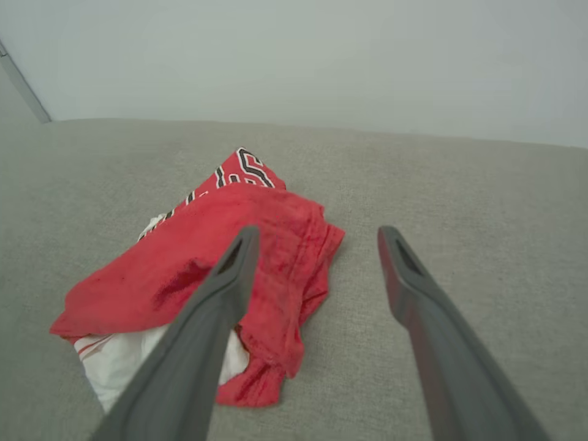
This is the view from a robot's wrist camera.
> How far back from the lens is the garment at (x=183, y=241)? No need to be exact.
0.20 meters
> How far back from the lens is point (x=50, y=256)? No need to be exact.
0.31 meters
> How far back from the lens is point (x=398, y=355)? No need to be exact.
0.21 meters
> How far back from the lens is point (x=484, y=145)? No need to be exact.
0.40 meters
> How far back from the lens is point (x=339, y=236)? No need to be exact.
0.26 meters
> How far back from the lens is point (x=105, y=245)? No need to be exact.
0.31 meters
> Which one is closer to the lens, point (x=288, y=288) or point (x=13, y=126), in this image?
Point (x=288, y=288)
